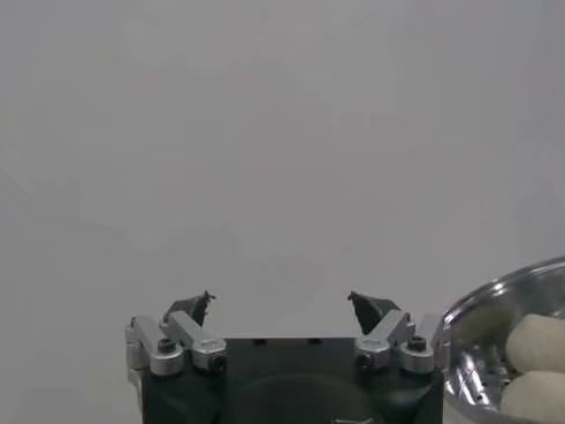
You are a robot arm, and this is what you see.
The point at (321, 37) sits 60.4 centimeters from the camera.
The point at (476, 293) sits 46.9 centimeters from the camera.
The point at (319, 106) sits 60.7 centimeters from the camera.
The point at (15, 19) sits 53.2 centimeters from the camera.
